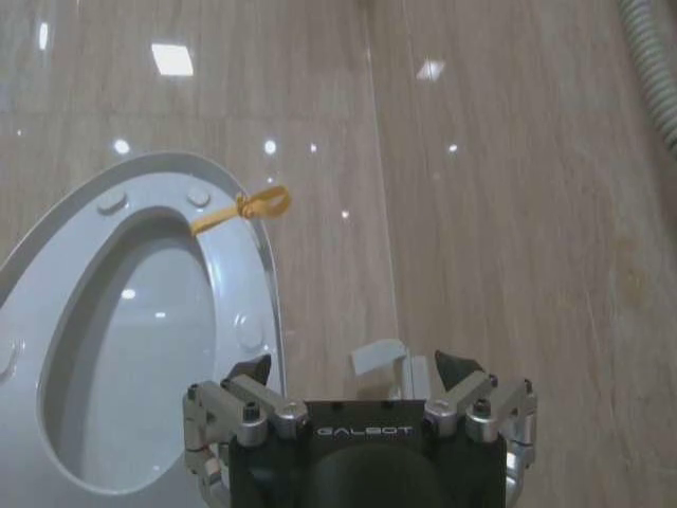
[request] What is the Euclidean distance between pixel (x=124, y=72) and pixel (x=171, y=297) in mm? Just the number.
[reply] 496
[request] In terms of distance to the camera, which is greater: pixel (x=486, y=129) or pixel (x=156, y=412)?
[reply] pixel (x=156, y=412)
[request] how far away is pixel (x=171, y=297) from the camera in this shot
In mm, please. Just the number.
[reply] 534
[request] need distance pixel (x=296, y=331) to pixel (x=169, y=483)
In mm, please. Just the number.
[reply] 330
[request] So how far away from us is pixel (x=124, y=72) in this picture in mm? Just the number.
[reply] 771
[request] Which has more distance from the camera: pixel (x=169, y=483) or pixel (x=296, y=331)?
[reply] pixel (x=296, y=331)
